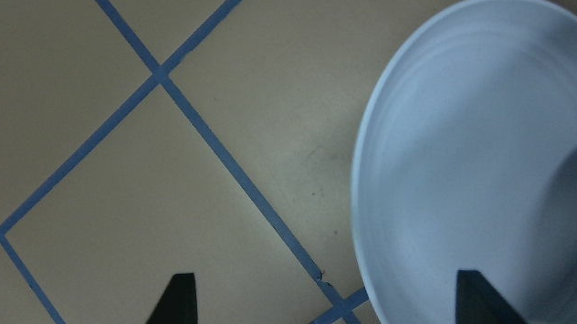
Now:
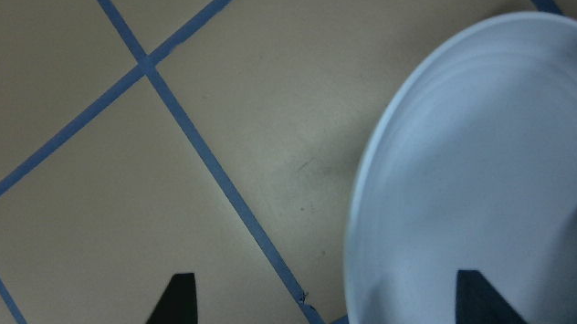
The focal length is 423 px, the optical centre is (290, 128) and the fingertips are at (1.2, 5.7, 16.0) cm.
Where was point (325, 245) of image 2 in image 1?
[337, 224]
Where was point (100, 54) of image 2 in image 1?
[117, 67]
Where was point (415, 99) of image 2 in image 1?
[402, 79]
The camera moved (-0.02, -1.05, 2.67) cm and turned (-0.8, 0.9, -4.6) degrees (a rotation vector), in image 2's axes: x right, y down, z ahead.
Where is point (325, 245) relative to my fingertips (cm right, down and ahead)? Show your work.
Same point in image 1: (337, 224)
Lens distortion: small
Without the rotation = (337, 224) rotated by (0.8, -0.9, 4.6) degrees = (323, 221)
Shift in y = 221 - 245 = -24 px
Pixels from centre = 221 - 128 = 93 px
Depth = (focal length * move down - pixels from centre * move ahead) / shift = (423 * (-1.05) - 93 * 2.67) / (-24) = (-444.15 - 248.31) / (-24) = -692.46 / (-24) = 28.9 cm
Right of the camera = (x - centre x) * depth / focal length = (325 - 290) * 28.9 / 423 = 2.4 cm
Down from the camera = (y - centre y) * depth / focal length = (245 - 128) * 28.9 / 423 = 8.0 cm
From the fingertips = (right, down, depth) - fingertips = (2.4, 8.0, 28.9) - (1.2, 5.7, 16.0) = (1.2, 2.3, 12.9) cm
Would the fingertips close on that exact spot? no
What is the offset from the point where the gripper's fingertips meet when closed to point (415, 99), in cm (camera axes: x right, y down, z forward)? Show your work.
Same point in image 1: (402, 79)
Lens distortion: small
Without the rotation = (402, 79) rotated by (0.8, -0.9, 4.6) degrees = (399, 82)
Shift in y = 82 - 99 = -17 px
Pixels from centre = 82 - 128 = -46 px
Depth = (focal length * move down - pixels from centre * move ahead) / shift = (423 * (-1.05) - (-46) * 2.67) / (-17) = (-444.15 - (-122.82)) / (-17) = -321.33 / (-17) = 18.9 cm
Right of the camera = (x - centre x) * depth / focal length = (415 - 290) * 18.9 / 423 = 5.6 cm
Down from the camera = (y - centre y) * depth / focal length = (99 - 128) * 18.9 / 423 = -1.3 cm
From the fingertips = (right, down, depth) - fingertips = (5.6, -1.3, 18.9) - (1.2, 5.7, 16.0) = (4.4, -7.0, 2.9) cm
Would the fingertips close on that exact spot? no
